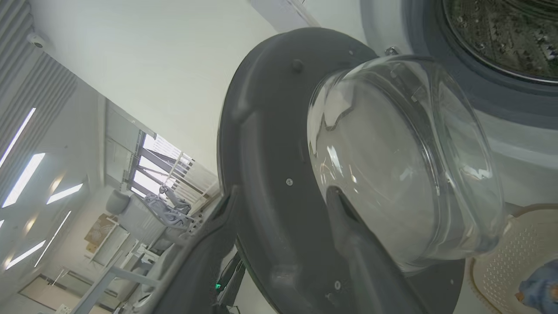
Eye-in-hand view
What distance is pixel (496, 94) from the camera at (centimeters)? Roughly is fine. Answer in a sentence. Along the camera's viewing axis, pixel (496, 94) is 33 centimeters out.
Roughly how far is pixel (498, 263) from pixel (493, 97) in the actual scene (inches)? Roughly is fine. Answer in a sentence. Pixel (498, 263) and pixel (493, 97) sit about 12 inches from each other.
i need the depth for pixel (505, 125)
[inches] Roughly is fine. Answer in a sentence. The depth of pixel (505, 125) is 13 inches.
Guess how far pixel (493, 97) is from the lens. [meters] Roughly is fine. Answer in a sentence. From the lens, pixel (493, 97) is about 0.33 meters away.
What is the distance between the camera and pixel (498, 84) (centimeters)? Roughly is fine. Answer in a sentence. Pixel (498, 84) appears at a camera distance of 33 centimeters.
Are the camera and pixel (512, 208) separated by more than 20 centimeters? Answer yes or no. yes
